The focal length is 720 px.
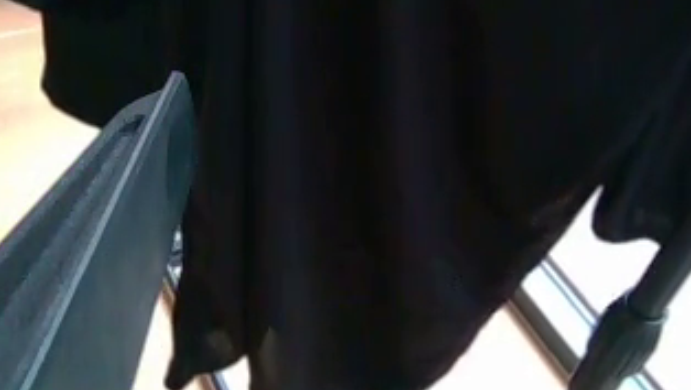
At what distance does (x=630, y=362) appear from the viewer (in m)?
0.39

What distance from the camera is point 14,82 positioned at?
1497 mm

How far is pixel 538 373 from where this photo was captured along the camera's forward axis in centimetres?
120.4

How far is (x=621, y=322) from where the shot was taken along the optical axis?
38.2 cm

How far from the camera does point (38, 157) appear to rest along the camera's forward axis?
4.506 ft

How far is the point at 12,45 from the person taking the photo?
1.56 metres
